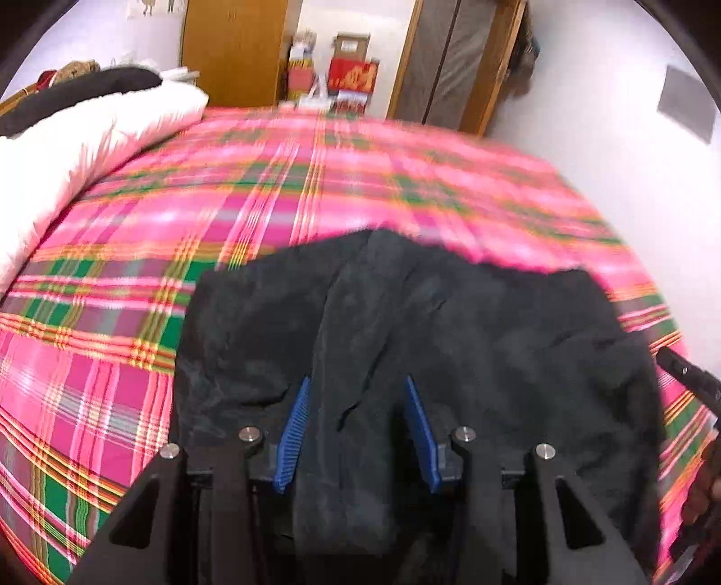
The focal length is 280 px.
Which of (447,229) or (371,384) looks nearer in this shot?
(371,384)

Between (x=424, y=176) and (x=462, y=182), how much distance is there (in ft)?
0.315

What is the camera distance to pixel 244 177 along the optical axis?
40.6 cm

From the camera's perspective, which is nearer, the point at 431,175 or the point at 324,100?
the point at 431,175

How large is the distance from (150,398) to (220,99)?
227.8cm

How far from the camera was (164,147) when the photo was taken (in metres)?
0.506

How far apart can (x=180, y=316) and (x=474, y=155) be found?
87.1 cm

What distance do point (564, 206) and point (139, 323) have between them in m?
0.924

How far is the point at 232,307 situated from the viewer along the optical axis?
0.537 feet

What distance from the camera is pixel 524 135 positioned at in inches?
63.77

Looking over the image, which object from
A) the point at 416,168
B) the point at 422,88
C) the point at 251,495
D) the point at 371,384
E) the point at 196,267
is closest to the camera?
the point at 251,495

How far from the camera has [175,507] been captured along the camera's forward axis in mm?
43

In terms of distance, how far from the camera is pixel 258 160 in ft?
1.509

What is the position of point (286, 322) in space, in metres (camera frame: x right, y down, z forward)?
(-0.040, 0.008, 0.157)

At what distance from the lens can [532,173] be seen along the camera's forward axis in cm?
70.4

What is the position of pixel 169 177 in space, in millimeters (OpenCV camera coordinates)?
(-354, -248, 394)

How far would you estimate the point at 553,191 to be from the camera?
0.626 m

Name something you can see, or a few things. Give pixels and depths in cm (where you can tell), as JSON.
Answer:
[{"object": "plaid bed", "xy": [135, 234], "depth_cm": 28.0}, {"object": "black coat", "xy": [451, 324]}, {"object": "white quilt", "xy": [77, 149]}]
